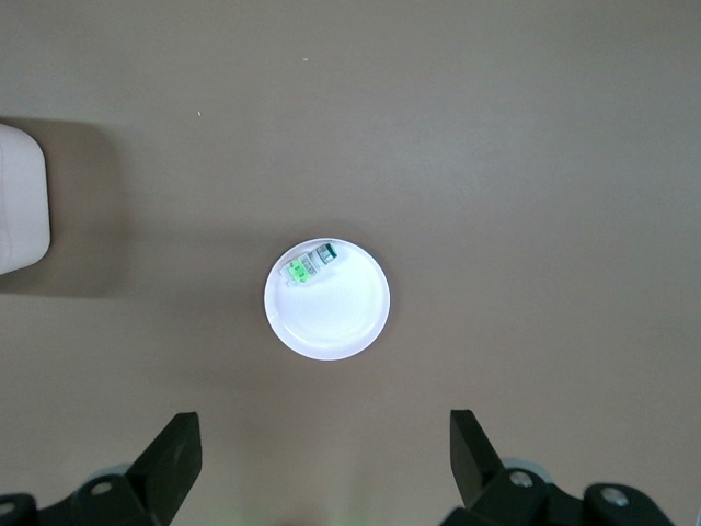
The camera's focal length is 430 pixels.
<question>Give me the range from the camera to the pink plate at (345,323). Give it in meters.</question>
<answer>0.643 m</answer>
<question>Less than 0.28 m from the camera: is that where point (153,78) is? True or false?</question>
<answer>False</answer>
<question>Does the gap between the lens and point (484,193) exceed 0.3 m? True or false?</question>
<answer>True</answer>
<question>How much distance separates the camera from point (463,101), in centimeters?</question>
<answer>59.1 cm</answer>
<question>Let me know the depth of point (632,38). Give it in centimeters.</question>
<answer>57.5 cm</answer>
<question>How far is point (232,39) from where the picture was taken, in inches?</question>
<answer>22.8 in</answer>
